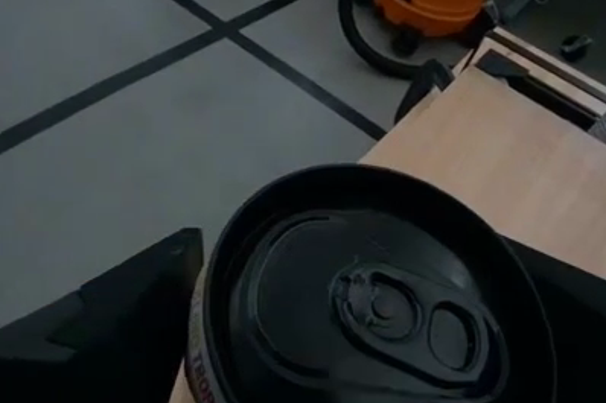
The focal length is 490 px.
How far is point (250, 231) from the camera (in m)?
0.088
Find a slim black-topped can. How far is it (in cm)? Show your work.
Pixel: (372, 329)
Edge pixels: (194, 301), (539, 301)
Size in the image = 539 − 194 = 345 px
Real size ≈ 5.7 cm
Distance = focal length × real size ÷ size in the image = 490 × 5.7 ÷ 345 = 8.1 cm
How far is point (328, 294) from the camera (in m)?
0.081
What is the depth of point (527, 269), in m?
0.086
